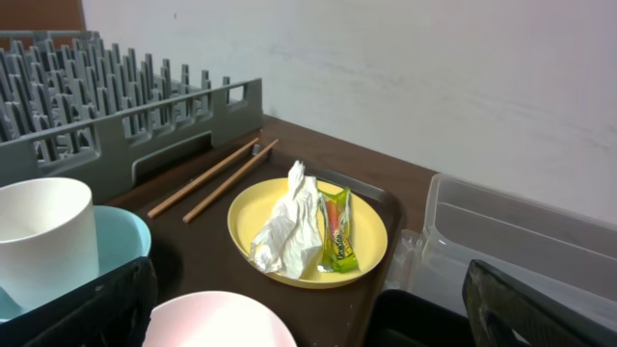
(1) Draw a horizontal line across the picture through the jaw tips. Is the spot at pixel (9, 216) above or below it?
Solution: The spot at pixel (9, 216) appears above the jaw tips in the picture.
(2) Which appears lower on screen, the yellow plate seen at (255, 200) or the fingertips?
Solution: The fingertips are lower in the camera image.
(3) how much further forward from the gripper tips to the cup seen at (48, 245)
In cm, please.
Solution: 9.6 cm from the fingertips.
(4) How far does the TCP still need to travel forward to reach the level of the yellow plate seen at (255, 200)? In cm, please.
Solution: Roughly 28.7 cm ahead of the tips.
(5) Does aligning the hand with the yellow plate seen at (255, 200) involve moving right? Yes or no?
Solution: No
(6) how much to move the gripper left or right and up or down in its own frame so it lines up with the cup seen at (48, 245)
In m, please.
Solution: Move the gripper 0.173 m to the left and 0.060 m down.
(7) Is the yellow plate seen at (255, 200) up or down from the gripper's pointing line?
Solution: Move the gripper down.
